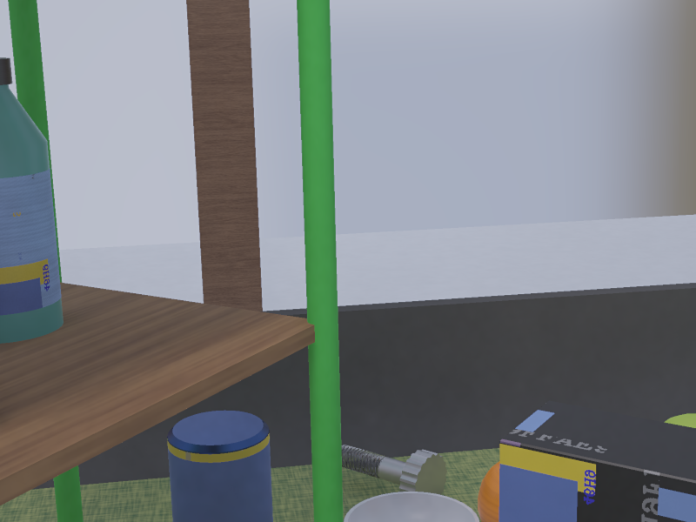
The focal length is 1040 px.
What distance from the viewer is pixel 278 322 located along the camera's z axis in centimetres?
56.4

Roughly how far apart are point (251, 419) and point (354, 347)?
0.893 feet

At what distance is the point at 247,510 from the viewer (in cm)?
74.3

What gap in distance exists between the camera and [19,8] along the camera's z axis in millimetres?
619

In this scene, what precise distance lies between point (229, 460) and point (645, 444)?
0.339m

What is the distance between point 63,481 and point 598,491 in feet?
1.238

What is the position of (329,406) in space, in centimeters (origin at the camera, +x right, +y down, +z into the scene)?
(-1.0, 7.9, 56.7)

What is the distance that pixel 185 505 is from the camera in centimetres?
74.3

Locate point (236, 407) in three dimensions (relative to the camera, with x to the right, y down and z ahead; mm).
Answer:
(-110, 144, 1026)

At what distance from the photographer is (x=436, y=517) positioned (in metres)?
0.822

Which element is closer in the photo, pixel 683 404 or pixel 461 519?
pixel 461 519

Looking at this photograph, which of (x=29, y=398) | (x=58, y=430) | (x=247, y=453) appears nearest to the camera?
(x=58, y=430)

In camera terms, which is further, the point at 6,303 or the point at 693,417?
the point at 693,417

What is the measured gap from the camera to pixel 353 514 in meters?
0.804

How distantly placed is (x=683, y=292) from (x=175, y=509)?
1.932ft

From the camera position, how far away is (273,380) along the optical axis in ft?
3.366

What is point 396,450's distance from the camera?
1064mm
